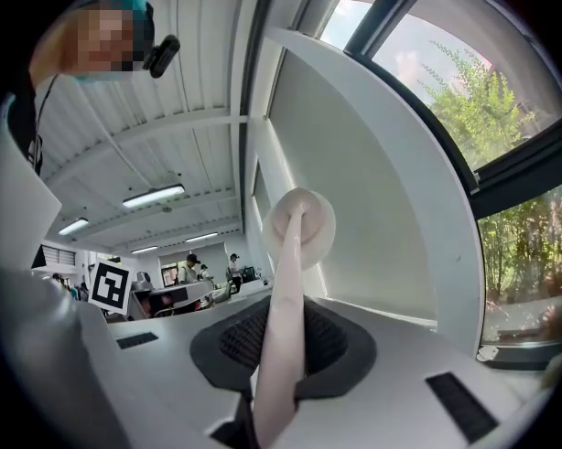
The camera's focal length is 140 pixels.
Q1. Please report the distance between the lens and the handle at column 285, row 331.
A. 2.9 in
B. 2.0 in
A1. A

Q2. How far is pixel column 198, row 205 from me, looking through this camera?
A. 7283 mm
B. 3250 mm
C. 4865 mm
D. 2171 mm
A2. B

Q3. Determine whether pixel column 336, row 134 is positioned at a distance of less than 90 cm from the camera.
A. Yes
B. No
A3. A

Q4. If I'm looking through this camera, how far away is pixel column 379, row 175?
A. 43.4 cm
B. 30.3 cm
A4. A

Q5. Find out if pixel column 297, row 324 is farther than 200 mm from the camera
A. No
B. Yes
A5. A

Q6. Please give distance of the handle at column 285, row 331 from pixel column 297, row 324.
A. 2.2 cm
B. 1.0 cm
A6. B

